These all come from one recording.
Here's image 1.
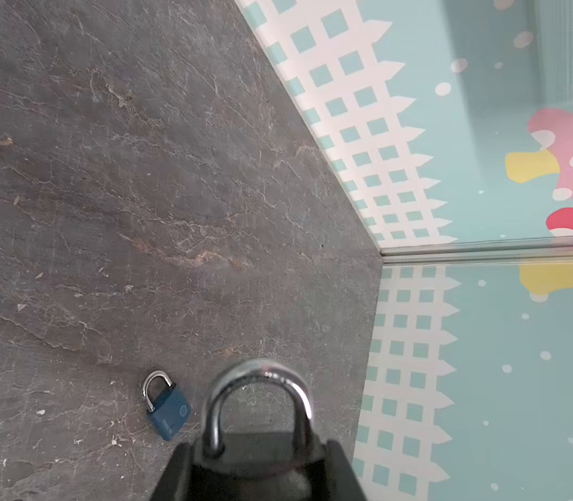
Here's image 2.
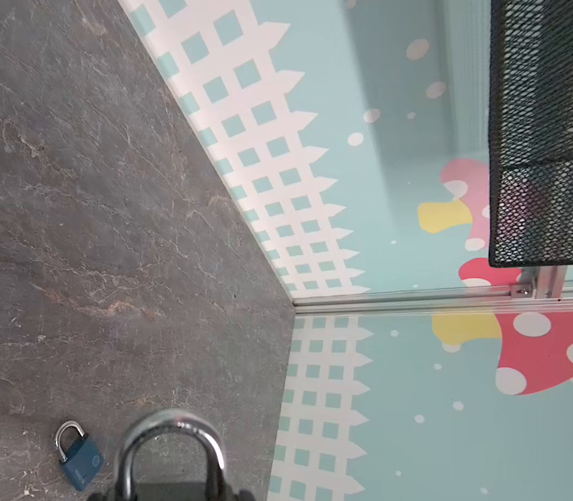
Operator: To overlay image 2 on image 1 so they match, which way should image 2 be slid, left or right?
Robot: Right
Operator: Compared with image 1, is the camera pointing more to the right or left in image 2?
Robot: Right
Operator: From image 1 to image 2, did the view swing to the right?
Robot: Yes
